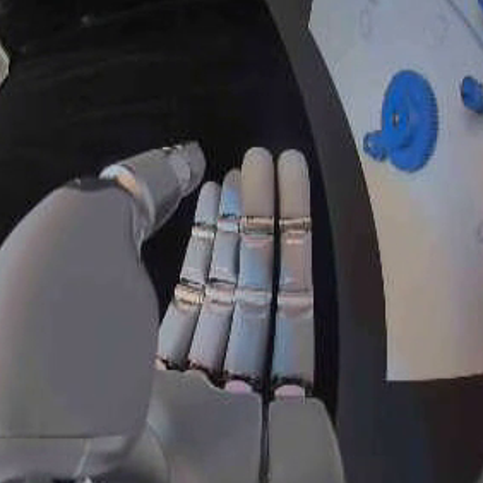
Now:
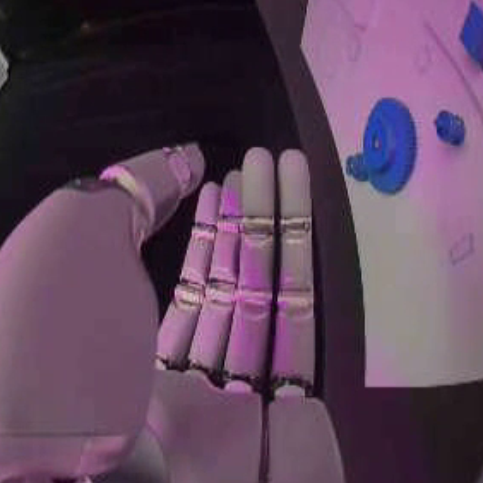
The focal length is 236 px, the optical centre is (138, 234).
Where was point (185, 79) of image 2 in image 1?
[188, 69]
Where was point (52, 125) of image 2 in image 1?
[53, 120]
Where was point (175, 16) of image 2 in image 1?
[177, 6]
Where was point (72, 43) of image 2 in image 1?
[73, 37]
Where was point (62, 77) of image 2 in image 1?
[63, 71]
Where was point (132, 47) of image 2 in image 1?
[134, 38]
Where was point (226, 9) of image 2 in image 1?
out of view
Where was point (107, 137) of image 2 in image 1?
[109, 130]
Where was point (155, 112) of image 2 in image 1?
[158, 102]
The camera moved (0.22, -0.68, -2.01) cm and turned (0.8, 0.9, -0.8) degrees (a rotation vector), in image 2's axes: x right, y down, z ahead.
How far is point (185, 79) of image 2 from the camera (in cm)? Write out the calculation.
Same point in image 1: (188, 69)
Lens distortion: too large to triangulate
Estimated depth ~ 84.8 cm
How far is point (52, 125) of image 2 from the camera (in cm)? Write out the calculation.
Same point in image 1: (53, 120)
Lens distortion: too large to triangulate
Estimated depth ~ 103.0 cm
